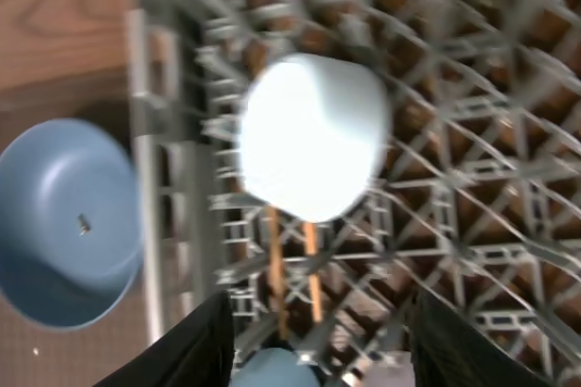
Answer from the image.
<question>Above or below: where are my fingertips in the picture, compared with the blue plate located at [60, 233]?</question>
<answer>below</answer>
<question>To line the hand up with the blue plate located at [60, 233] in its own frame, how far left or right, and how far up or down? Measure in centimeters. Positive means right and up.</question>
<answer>(-28.8, -13.7)</answer>
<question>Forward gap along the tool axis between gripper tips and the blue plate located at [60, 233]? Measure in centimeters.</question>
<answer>26.4</answer>
